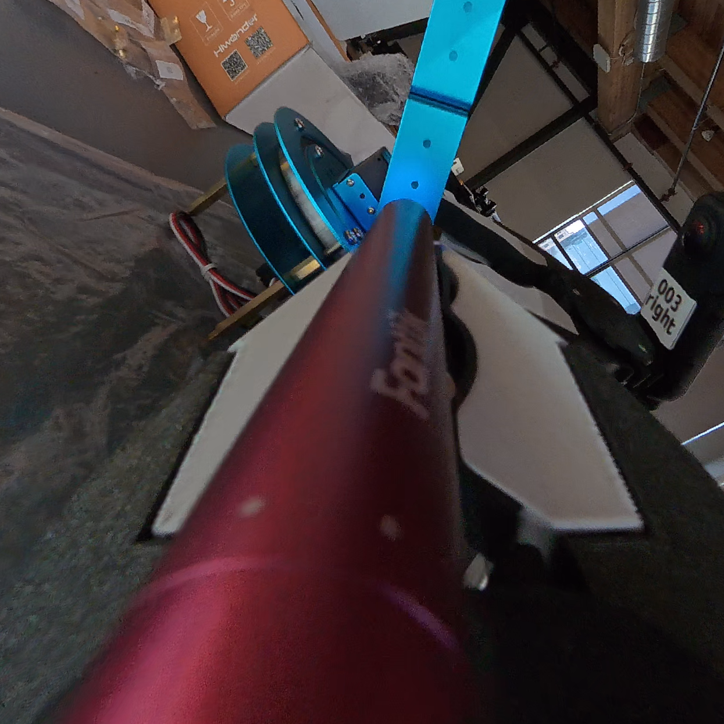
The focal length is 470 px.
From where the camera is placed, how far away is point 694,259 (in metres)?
0.213

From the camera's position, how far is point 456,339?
10.3cm

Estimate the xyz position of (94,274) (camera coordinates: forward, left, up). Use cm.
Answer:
(17.2, 9.2, 3.3)

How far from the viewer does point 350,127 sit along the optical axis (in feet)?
1.475

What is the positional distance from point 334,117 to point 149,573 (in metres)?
0.437

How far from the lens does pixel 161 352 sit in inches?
7.12

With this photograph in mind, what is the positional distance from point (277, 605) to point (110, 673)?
0.017 m

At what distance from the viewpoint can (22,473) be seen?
0.413 ft

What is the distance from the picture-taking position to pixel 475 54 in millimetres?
157

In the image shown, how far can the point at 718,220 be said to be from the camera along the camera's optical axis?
0.197 m

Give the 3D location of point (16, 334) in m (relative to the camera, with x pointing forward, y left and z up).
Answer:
(0.140, 0.094, 0.010)

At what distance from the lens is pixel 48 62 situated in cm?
20.7

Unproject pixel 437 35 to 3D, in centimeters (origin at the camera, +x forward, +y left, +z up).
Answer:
(15.6, -2.8, 12.2)

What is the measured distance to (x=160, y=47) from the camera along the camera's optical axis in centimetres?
29.3
